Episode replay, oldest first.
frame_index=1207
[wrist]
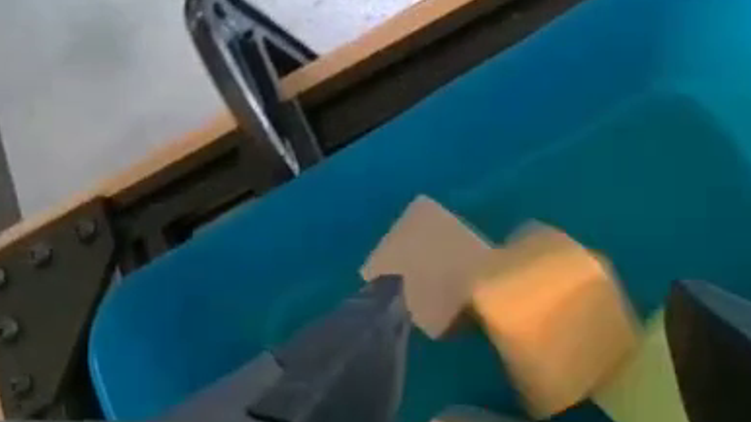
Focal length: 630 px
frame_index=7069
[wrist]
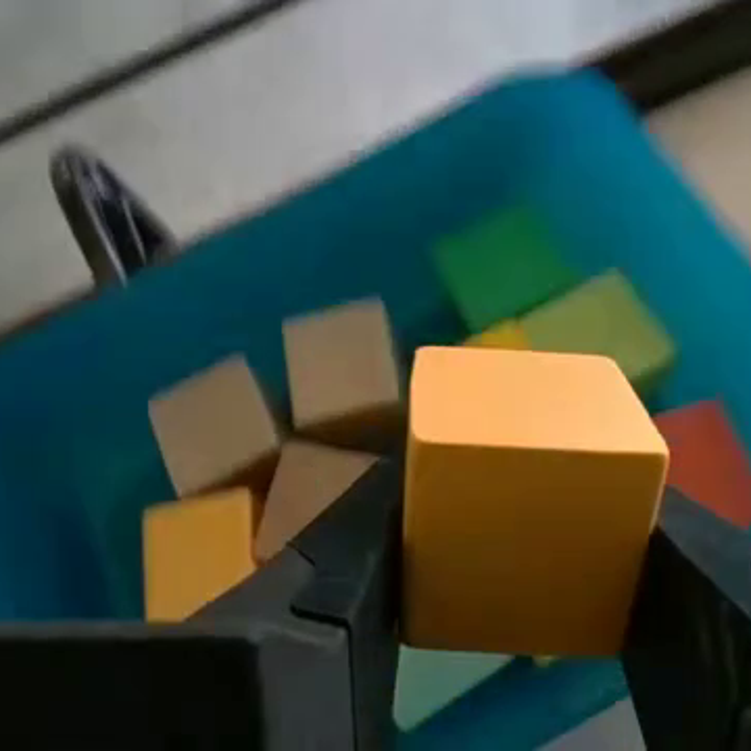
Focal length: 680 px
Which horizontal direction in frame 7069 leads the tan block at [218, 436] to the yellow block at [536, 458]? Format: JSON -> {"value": "right"}
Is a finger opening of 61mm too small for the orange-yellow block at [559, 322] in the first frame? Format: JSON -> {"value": false}
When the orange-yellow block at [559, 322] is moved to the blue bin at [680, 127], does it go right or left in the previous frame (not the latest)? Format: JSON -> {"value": "right"}
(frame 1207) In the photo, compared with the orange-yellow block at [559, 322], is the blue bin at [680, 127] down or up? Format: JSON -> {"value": "up"}
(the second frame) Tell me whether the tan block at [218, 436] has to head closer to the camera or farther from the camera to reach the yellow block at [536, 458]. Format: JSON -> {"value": "closer"}
